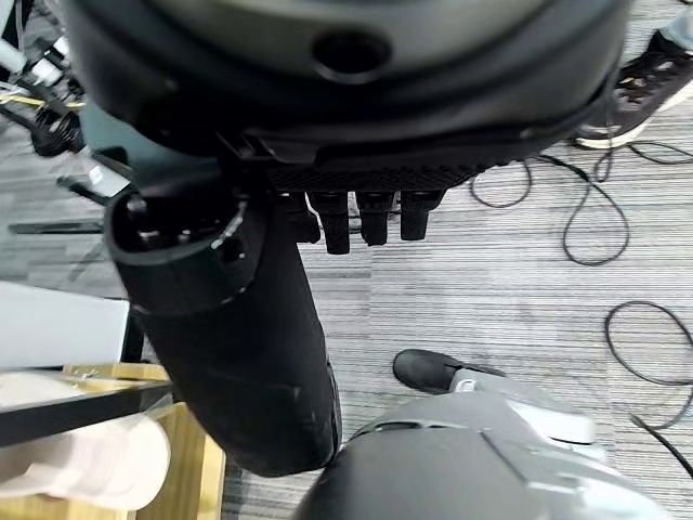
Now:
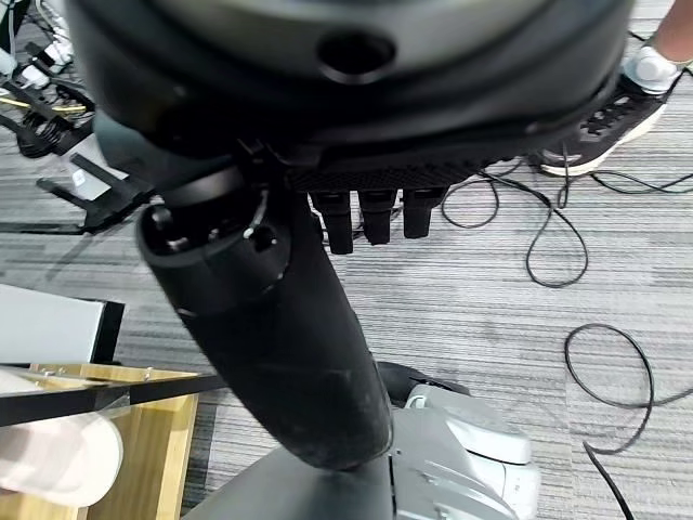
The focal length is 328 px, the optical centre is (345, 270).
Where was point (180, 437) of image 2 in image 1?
hidden
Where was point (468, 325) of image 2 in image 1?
[502, 308]
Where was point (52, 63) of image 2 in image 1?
[62, 58]
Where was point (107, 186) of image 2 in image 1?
[123, 183]
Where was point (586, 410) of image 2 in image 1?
[628, 389]
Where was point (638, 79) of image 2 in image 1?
[676, 41]
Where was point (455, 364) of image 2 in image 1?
[489, 349]
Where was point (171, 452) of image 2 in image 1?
[210, 446]
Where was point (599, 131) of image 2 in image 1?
[639, 99]
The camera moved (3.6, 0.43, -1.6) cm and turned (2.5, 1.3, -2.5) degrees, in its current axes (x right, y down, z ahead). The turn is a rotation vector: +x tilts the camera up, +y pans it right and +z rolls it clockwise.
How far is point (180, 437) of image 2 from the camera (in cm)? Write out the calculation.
Same point in image 1: hidden, so can't triangulate
Depth ≈ 53.2 cm
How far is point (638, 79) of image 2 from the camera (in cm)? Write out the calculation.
Same point in image 1: (676, 41)
Lens distortion: too large to triangulate
Depth ≈ 55.9 cm
